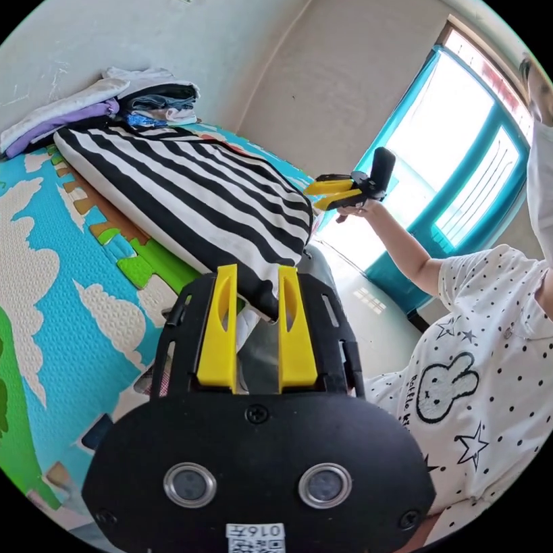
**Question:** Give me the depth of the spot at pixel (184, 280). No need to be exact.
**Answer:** 23 centimeters

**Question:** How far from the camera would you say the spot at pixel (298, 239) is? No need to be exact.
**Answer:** 38 centimeters

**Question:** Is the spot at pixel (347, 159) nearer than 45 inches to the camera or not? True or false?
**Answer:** false

